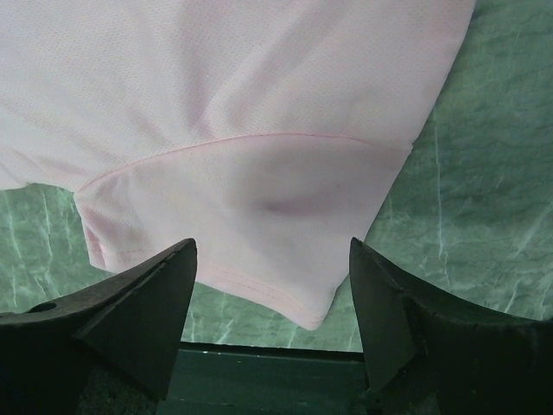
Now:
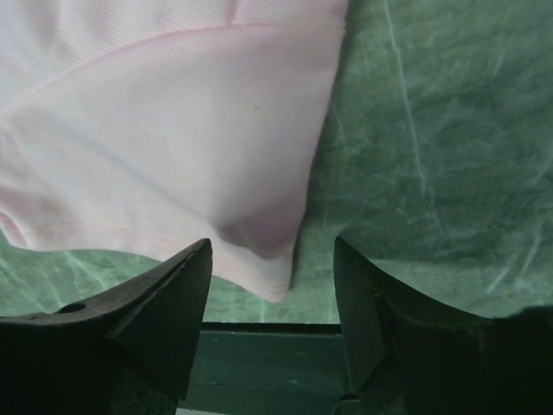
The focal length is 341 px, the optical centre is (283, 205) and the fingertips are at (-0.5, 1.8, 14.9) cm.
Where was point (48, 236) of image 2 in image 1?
[126, 260]
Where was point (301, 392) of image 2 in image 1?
[307, 414]
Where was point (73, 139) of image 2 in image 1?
[181, 189]
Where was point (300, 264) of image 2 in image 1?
[336, 300]
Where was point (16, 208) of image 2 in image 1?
[111, 236]
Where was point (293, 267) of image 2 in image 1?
[331, 303]
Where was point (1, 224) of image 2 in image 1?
[89, 246]
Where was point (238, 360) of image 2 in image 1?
[255, 382]
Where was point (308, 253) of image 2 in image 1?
[344, 292]
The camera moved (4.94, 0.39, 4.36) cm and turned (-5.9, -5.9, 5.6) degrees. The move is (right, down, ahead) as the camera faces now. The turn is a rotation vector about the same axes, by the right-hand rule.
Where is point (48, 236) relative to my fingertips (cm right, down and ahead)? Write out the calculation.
In image 1: (126, 260)
Lens distortion: small
With the camera's turn undone = (126, 260) rotated by (5.9, 5.9, -5.6) degrees = (172, 236)
Parallax in x = 172 − 48 = 124 px
Pixels from centre = 172 − 283 = -111 px
Depth = (focal length × move right − pixels from centre × move ahead) / parallax = (341 × 4.94 − (-111) × 4.36) / 124 = (1684.54 − (-483.96)) / 124 = 2168.5 / 124 = 17.5 cm
Right of the camera = (x − centre x) × depth / focal length = (48 − 283) × 17.5 / 341 = -12.1 cm
Down from the camera = (y − centre y) × depth / focal length = (236 − 205) × 17.5 / 341 = 1.6 cm
From the fingertips = (right, down, depth) − fingertips = (-12.1, 1.6, 17.5) − (-0.5, 1.8, 14.9) = (-11.6, -0.2, 2.6) cm
Between the fingers? no
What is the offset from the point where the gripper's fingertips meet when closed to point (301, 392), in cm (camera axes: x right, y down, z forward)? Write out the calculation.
In image 1: (307, 414)
Lens distortion: small
With the camera's turn undone = (307, 414) rotated by (5.9, 5.9, -5.6) degrees = (358, 366)
Parallax in x = 358 − 301 = 57 px
Pixels from centre = 358 − 283 = 75 px
Depth = (focal length × move right − pixels from centre × move ahead) / parallax = (341 × 4.94 − 75 × 4.36) / 57 = (1684.54 − 327) / 57 = 1357.54 / 57 = 23.8 cm
Right of the camera = (x − centre x) × depth / focal length = (301 − 283) × 23.8 / 341 = 1.3 cm
Down from the camera = (y − centre y) × depth / focal length = (392 − 205) × 23.8 / 341 = 13.1 cm
From the fingertips = (right, down, depth) − fingertips = (1.3, 13.1, 23.8) − (-0.5, 1.8, 14.9) = (1.8, 11.3, 8.9) cm
Between the fingers? no
